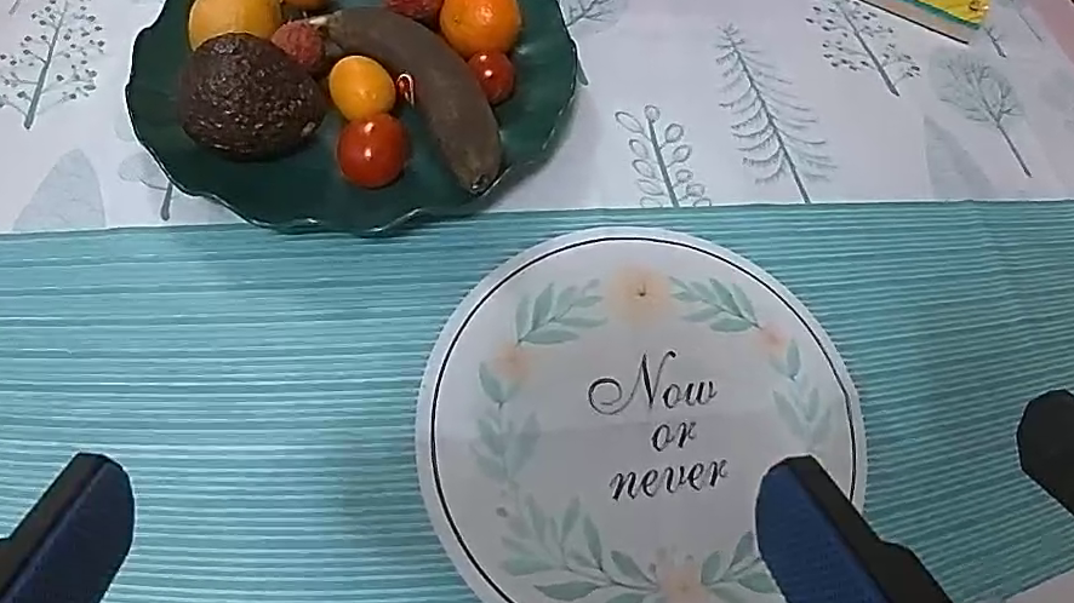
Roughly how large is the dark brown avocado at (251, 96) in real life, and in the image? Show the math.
Actual span ≈ 5.5 cm
Opposite edges: (222, 154), (276, 47)
Span in pixels = √((276 - 222)² + (154 - 47)²) = 120 px
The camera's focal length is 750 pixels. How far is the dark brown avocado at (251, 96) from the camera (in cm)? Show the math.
Distance = focal length · actual span / span in pixels = 750 · 5.5 / 120 = 34.4 cm
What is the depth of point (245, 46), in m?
0.331
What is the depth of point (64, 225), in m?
0.344
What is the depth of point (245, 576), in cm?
25.8
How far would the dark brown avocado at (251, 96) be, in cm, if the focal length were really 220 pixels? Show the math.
Distance = focal length · actual span / span in pixels = 220 · 5.5 / 120 = 10.1 cm
